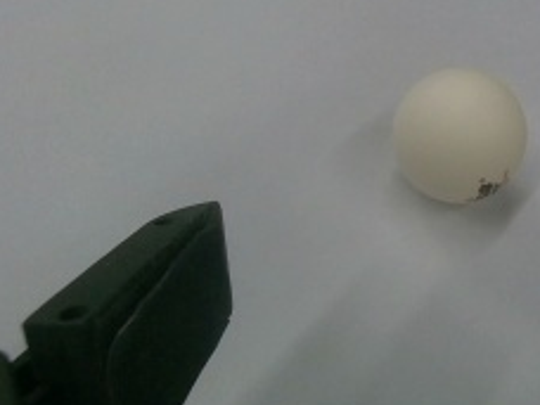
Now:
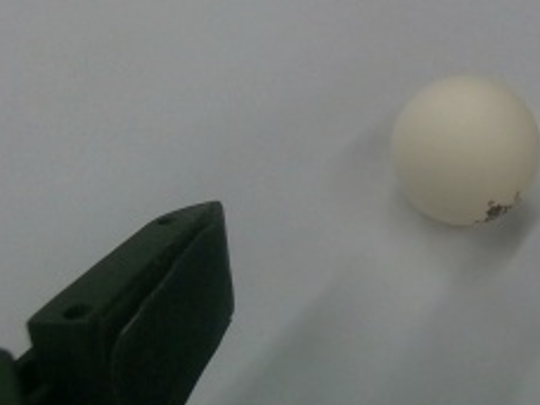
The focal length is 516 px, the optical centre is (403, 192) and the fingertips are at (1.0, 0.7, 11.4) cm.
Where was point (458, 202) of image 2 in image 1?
[453, 181]
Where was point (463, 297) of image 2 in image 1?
[459, 278]
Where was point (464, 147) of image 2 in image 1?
[458, 130]
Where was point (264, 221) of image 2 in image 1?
[267, 207]
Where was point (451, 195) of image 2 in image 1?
[446, 175]
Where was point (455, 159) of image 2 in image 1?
[450, 142]
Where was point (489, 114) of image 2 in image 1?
[480, 104]
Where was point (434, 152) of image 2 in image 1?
[431, 136]
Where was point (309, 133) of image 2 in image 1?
[312, 125]
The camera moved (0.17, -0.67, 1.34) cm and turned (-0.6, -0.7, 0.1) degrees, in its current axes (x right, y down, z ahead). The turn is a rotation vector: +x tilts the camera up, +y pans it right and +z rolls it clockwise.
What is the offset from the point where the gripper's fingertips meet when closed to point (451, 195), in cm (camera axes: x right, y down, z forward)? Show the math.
Same point in image 1: (446, 175)
Lens distortion: small
Corrected for the turn = (446, 175) rotated by (0.6, 0.7, -0.1) degrees = (452, 169)
Disparity in y = 169 - 195 = -26 px
Pixels from centre = 169 - 192 = -23 px
Depth = (focal length · move down - pixels from centre · move ahead) / disparity = (516 · (-0.67) - (-23) · 1.34) / (-26) = (-345.72 - (-30.82)) / (-26) = -314.9 / (-26) = 12.1 cm
Right of the camera = (x - centre x) · depth / focal length = (451 - 403) · 12.1 / 516 = 1.1 cm
Down from the camera = (y - centre y) · depth / focal length = (195 - 192) · 12.1 / 516 = 0.1 cm
Offset = (right, down, depth) - fingertips = (1.1, 0.1, 12.1) - (1.0, 0.7, 11.4) = (0.1, -0.6, 0.7) cm
Between the fingers? maybe
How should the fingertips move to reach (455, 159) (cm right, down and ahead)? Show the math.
Same point in image 1: (450, 142)
Lens distortion: small
Corrected for the turn = (450, 142) rotated by (0.6, 0.7, -0.1) degrees = (456, 136)
Disparity in y = 136 - 159 = -23 px
Pixels from centre = 136 - 192 = -56 px
Depth = (focal length · move down - pixels from centre · move ahead) / disparity = (516 · (-0.67) - (-56) · 1.34) / (-23) = (-345.72 - (-75.04)) / (-23) = -270.68 / (-23) = 11.8 cm
Right of the camera = (x - centre x) · depth / focal length = (455 - 403) · 11.8 / 516 = 1.2 cm
Down from the camera = (y - centre y) · depth / focal length = (159 - 192) · 11.8 / 516 = -0.8 cm
Offset = (right, down, depth) - fingertips = (1.2, -0.8, 11.8) - (1.0, 0.7, 11.4) = (0.2, -1.5, 0.4) cm
Between the fingers? maybe
